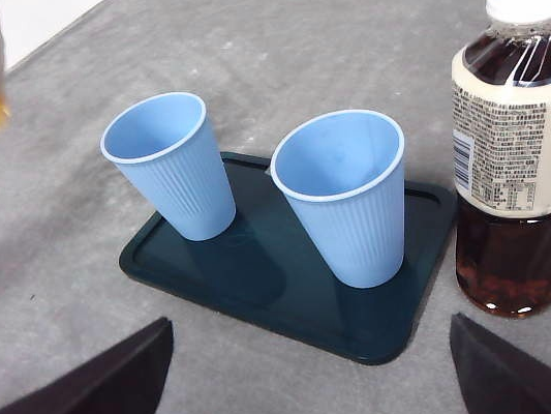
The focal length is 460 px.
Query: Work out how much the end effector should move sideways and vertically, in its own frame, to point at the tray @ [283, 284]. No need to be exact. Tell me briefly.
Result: Move the gripper 2cm to the left and 10cm down.
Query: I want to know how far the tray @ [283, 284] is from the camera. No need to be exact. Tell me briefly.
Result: 35cm or so.
